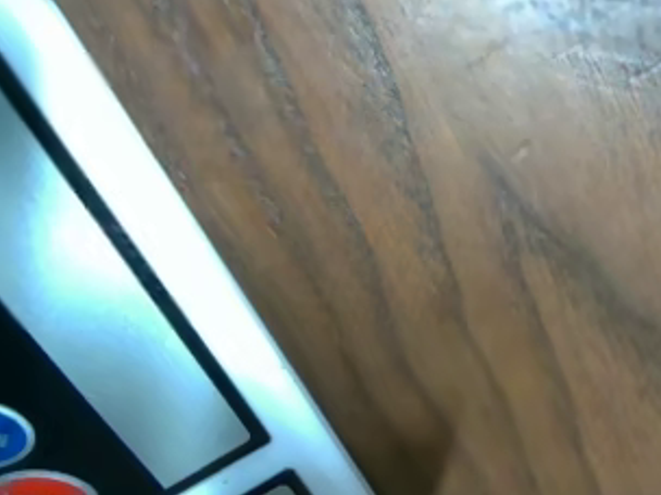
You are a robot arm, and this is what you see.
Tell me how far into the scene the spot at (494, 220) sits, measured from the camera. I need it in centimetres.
The camera is 11.0 centimetres from the spot at (494, 220).
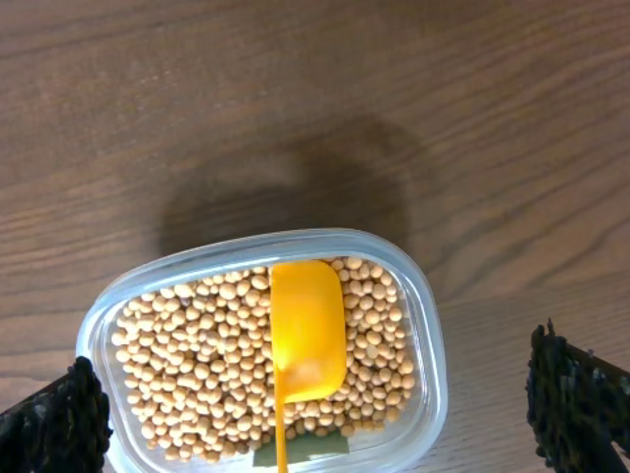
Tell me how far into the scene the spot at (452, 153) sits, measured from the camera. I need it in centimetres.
The camera is 24.5 centimetres from the spot at (452, 153).
